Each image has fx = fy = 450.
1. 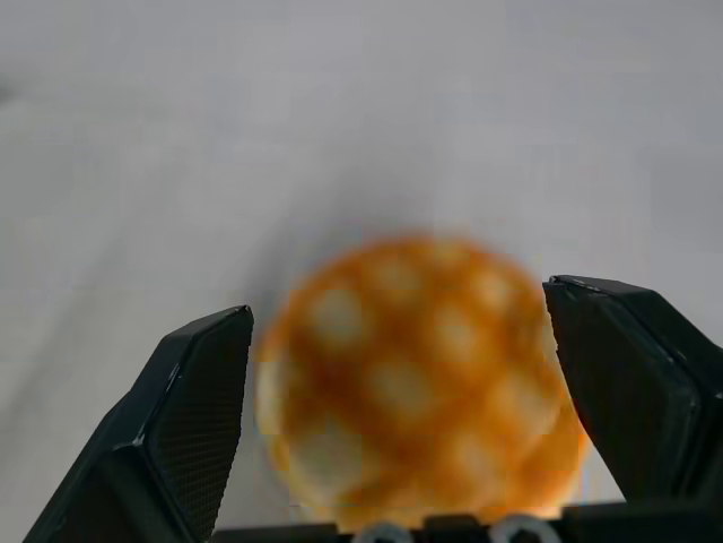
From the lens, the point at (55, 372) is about 12.4 cm away.
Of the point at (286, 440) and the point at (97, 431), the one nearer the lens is the point at (97, 431).
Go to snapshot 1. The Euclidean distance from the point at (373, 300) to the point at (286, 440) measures 3.8 cm.
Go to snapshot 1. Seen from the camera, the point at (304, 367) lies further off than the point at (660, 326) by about 3.8 cm.
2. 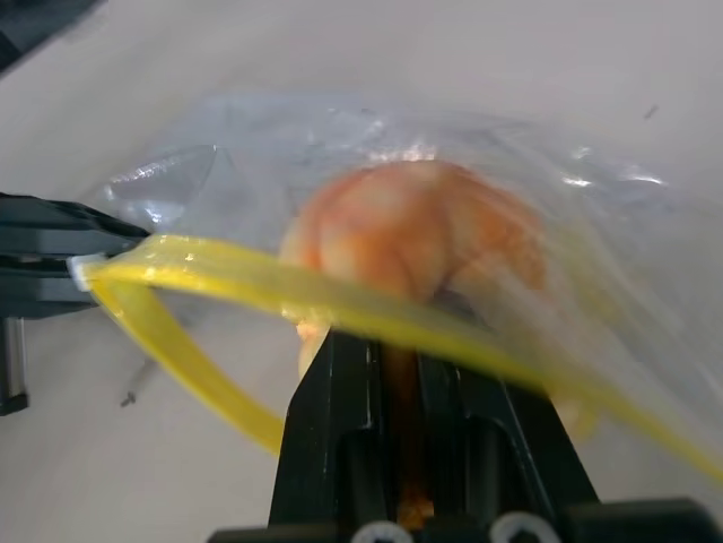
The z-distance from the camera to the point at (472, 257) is 8.9 cm.
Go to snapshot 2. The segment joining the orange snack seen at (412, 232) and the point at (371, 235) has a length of 0.8 cm.
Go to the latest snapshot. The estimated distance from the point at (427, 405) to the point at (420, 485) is 1.3 cm.
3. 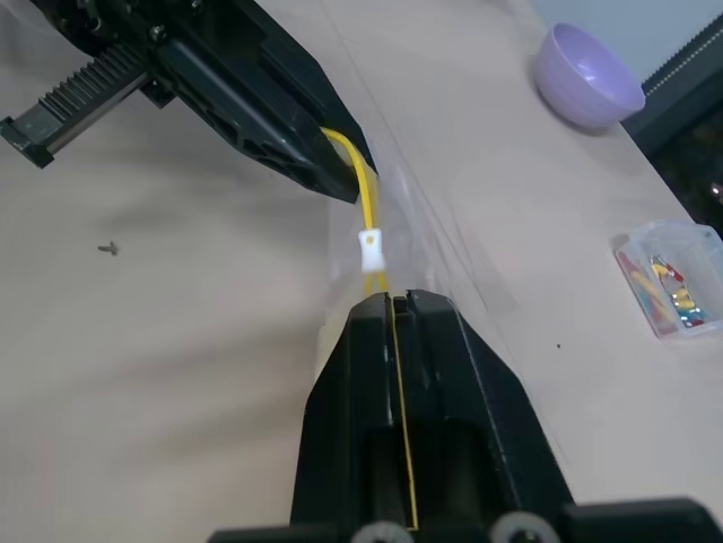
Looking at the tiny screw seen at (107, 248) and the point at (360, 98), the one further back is the point at (360, 98).
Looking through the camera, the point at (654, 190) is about 51.9 cm away.
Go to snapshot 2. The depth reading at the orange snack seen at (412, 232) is 8.0 cm.
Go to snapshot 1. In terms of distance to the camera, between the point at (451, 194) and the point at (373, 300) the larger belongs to the point at (451, 194).
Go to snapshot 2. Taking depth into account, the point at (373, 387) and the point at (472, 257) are 3.8 cm apart.
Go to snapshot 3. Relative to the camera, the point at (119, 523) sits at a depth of 15.1 cm.
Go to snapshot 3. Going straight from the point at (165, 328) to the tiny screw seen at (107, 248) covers 4.4 cm.
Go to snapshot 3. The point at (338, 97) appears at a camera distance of 13.2 cm.
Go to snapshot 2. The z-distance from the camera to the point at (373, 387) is 6.5 cm.
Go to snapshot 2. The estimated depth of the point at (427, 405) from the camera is 6.5 cm.
